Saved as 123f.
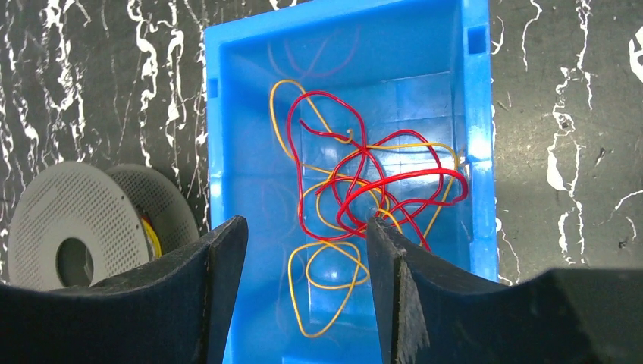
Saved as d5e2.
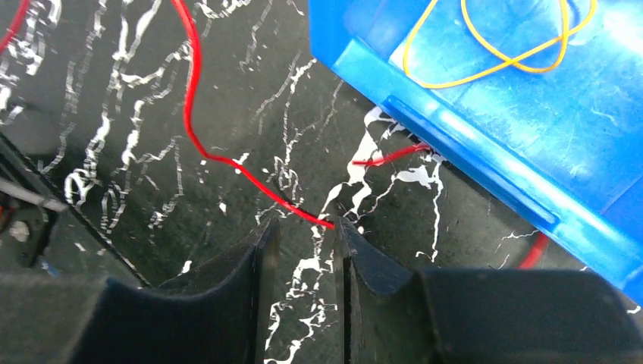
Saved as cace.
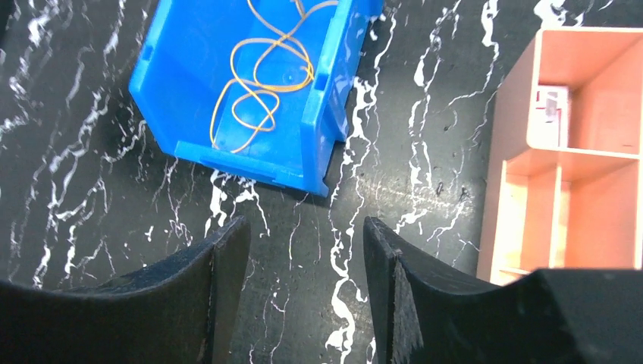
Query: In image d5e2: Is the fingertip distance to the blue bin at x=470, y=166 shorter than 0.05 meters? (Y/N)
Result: N.
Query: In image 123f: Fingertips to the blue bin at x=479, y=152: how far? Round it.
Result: 0.08 meters.
